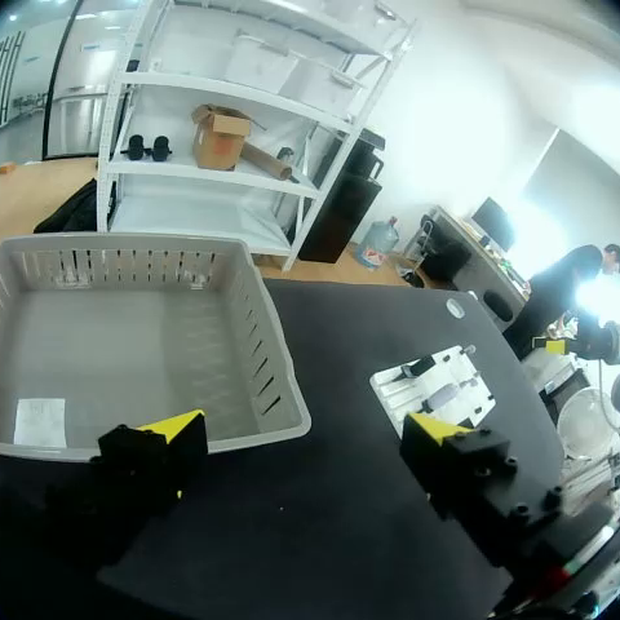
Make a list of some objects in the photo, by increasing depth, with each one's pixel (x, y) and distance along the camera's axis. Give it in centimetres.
1. cardboard box: [221, 133]; 93.3 cm
2. white metal shelf: [244, 173]; 114.0 cm
3. cardboard tube: [252, 154]; 126.8 cm
4. white metal shelf: [191, 217]; 149.2 cm
5. clear plastic water jug: [380, 239]; 205.1 cm
6. computer monitor: [491, 217]; 208.0 cm

